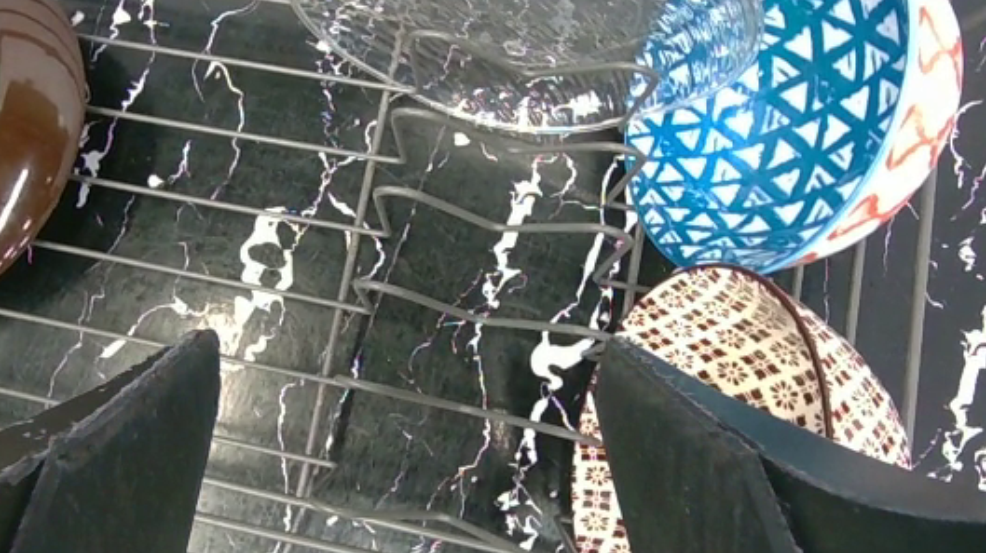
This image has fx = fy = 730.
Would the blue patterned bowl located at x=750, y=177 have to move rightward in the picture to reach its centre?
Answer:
no
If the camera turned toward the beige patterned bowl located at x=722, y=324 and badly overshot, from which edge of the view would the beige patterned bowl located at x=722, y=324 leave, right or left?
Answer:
left
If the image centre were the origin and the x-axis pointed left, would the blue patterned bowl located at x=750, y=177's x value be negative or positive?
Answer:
negative
